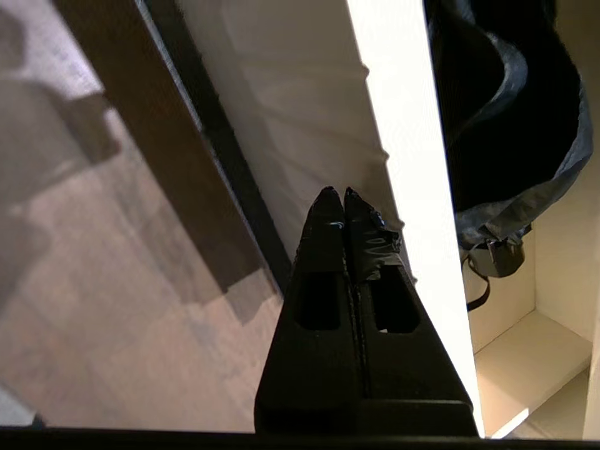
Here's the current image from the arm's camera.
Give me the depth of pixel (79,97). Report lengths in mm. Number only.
423
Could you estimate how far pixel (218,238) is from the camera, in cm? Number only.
55.3
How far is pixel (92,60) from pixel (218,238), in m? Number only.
0.254
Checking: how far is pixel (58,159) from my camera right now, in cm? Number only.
43.5
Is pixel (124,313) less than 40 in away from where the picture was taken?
Yes
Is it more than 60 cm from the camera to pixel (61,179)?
No
